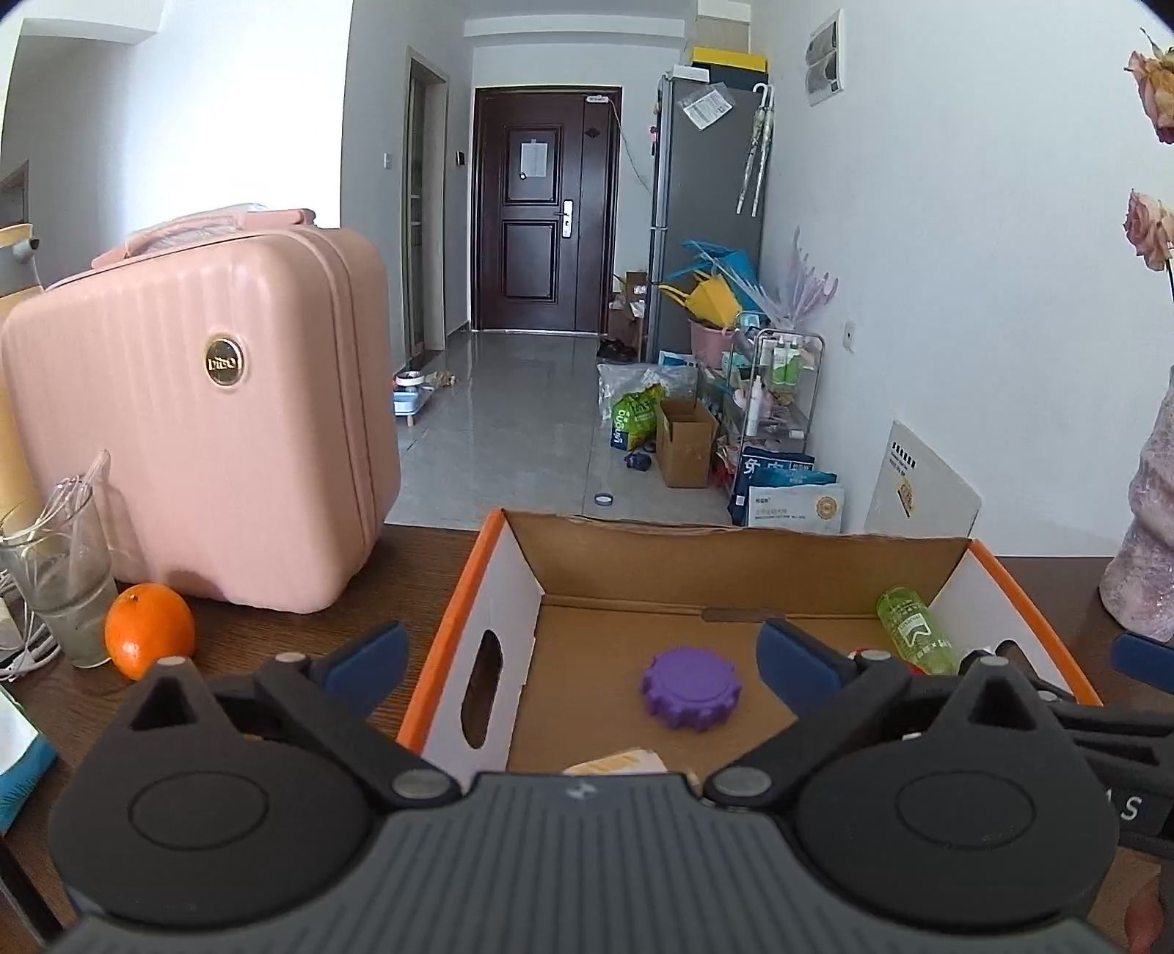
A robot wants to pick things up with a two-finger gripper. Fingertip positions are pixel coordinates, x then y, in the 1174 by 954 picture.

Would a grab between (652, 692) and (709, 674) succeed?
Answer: No

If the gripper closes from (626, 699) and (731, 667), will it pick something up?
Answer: Yes

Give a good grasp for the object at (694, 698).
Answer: [[625, 678], [754, 707]]

